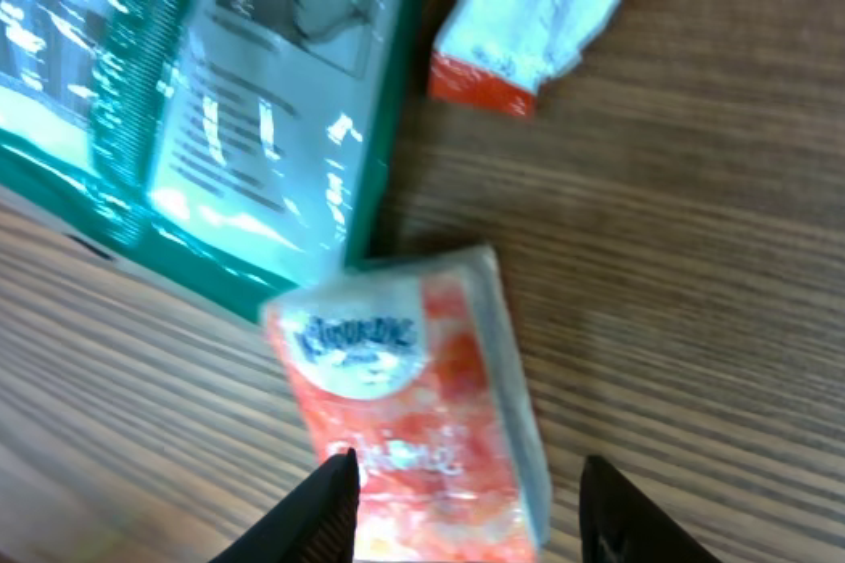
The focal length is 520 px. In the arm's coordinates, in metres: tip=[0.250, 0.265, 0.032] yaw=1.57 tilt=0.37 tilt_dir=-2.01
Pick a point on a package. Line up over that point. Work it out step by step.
Package: pixel (393, 340)
Where the gripper would land: (494, 433)
Gap right in the picture ≈ -0.019 m
Gap up in the picture ≈ 0.020 m
Picture right, in the arm's axes = (cos(yaw), sin(yaw)) = (cos(1.57), sin(1.57)) = (0.001, 1.000)
Picture up, in the arm's axes = (-sin(yaw), cos(yaw)) = (-1.000, 0.001)
Move = gap right × picture right + gap up × picture up = -0.019 × (0.001, 1.000) + 0.020 × (-1.000, 0.001) = (-0.020, -0.019) m
Target = tip + move = (0.250, 0.265) + (-0.020, -0.019) = (0.230, 0.246) m
Distance to move = √((-0.020)² + (-0.019)²) = 0.028 m
Lined up already (within 0.02 m)? 0.028 ≥ 0.02, so no
